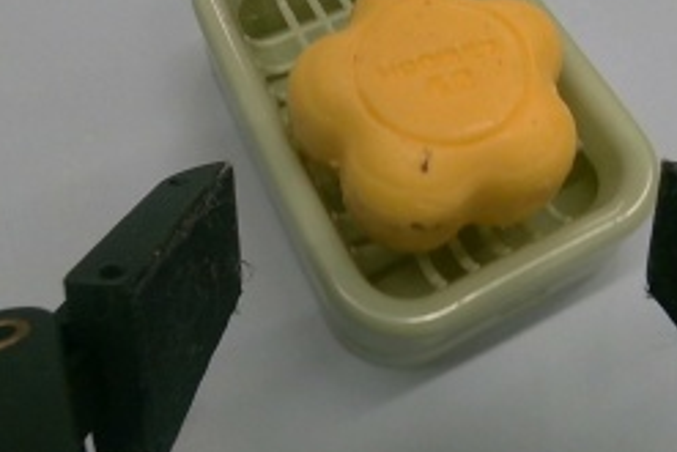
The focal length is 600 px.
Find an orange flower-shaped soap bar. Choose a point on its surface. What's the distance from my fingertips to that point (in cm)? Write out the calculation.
Where the fingertips would meet: at (432, 204), depth: about 11.4 cm
Orange flower-shaped soap bar: at (431, 113), depth: about 12.8 cm
Ahead = object depth - fingertip depth = 12.8 - 11.4 = 1.4 cm
Right of the fingertips: about 0.1 cm
Down from the fingertips: about -1.8 cm
Total distance = sqrt(ahead^2 + right^2 + down^2) = sqrt(1.4^2 + 0.1^2 + (-1.8)^2) = 2.3 cm
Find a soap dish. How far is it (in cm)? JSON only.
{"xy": [412, 305], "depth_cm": 12.3}
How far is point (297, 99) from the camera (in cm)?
13.6
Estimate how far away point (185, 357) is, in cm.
7.6
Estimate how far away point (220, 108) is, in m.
0.18
